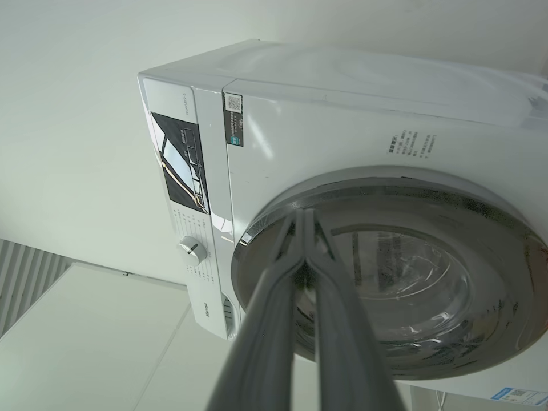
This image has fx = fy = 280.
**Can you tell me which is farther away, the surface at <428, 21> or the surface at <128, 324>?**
surface at <128, 324>

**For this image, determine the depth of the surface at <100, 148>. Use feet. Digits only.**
4.2

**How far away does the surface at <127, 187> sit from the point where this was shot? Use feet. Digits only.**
4.5

